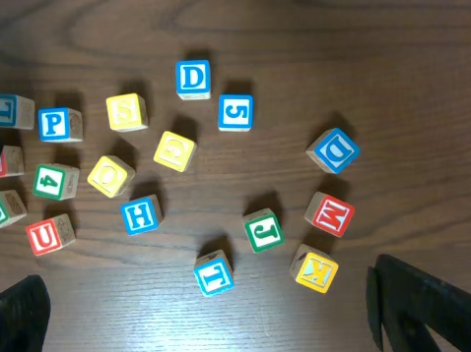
Which side of the block at (332, 151), left or right in the camera view, faces away from the yellow cube at (176, 147)? Format: JSON
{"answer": "right"}
For a person standing opposite the camera and facing it, which side of the yellow cube at (176, 147) is the block at (332, 151) on from their point of view, right or left? Format: JSON
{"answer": "left"}
